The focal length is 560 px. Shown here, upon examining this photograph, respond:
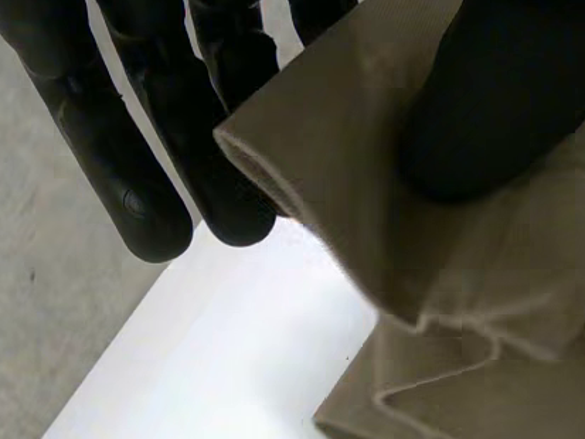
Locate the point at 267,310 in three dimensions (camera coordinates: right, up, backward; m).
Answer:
(-0.015, -0.056, -0.336)

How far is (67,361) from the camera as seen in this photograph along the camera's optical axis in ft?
1.802

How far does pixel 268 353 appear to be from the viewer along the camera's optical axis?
0.994 ft

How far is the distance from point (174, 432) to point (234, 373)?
0.176 ft

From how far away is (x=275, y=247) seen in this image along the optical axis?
0.393m

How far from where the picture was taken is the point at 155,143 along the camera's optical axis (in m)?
0.588

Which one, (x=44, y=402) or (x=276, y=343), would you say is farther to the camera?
(x=44, y=402)

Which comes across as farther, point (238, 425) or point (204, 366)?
point (204, 366)

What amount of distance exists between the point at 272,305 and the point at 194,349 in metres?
0.083

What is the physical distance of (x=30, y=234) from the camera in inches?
21.02

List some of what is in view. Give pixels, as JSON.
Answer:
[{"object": "shorts", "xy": [530, 333]}]

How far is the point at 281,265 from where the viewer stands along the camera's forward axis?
366 mm

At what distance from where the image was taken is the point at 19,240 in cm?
53.0

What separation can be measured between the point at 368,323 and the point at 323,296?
4.9 cm

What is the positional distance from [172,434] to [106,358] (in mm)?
237

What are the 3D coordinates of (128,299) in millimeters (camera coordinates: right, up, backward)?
(-170, -83, -576)

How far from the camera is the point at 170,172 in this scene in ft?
1.956
